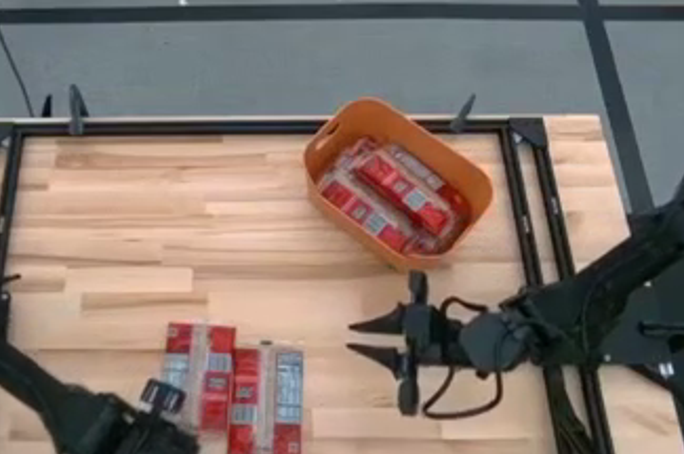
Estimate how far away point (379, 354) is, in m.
0.857
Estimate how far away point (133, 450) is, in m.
0.739
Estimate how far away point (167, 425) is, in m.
0.895
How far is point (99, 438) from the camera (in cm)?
70.1
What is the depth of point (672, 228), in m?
0.703
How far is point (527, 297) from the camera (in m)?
0.810
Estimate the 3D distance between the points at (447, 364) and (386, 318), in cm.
9.5
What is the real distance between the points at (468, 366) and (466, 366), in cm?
0.3
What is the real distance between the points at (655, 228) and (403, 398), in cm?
33.7
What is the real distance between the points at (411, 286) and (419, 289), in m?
0.011
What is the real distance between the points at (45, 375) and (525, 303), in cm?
55.8
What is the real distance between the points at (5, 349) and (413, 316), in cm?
45.7
